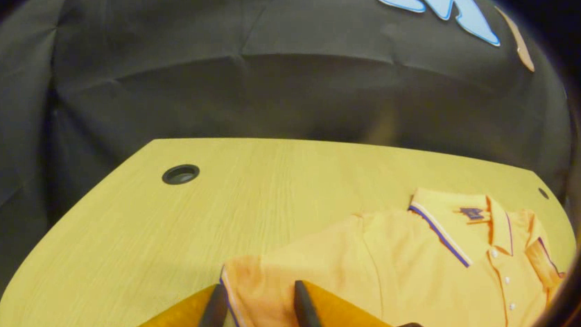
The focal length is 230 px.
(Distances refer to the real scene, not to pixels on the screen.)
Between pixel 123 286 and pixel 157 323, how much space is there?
4.01 inches

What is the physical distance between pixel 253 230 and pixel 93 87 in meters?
0.590

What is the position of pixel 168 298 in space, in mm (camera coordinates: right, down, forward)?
(-91, 118, 122)

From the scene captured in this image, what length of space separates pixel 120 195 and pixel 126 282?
6.45 inches

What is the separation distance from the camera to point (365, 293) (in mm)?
139

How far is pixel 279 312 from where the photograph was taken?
0.119 m

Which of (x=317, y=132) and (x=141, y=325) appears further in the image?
(x=317, y=132)

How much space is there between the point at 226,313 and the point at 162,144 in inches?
15.98

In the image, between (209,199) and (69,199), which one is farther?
(69,199)

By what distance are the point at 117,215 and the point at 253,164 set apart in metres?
0.209

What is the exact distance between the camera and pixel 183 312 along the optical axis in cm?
8.2

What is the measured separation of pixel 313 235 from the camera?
0.200m

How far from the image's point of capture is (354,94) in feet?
1.396

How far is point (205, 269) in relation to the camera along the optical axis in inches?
6.13

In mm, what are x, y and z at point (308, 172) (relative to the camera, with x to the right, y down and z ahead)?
(26, 14, 313)

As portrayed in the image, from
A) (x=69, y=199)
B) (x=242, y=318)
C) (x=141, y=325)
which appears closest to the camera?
(x=141, y=325)

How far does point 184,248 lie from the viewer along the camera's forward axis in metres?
0.173

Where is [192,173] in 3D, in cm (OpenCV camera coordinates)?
(-14.2, 1.4, 30.0)

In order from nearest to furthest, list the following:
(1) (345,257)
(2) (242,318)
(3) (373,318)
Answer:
(3) (373,318) → (2) (242,318) → (1) (345,257)

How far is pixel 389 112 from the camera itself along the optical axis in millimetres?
434

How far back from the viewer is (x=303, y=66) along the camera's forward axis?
40.7 cm

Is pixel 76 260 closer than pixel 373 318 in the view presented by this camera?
No

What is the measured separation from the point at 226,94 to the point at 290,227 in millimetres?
349
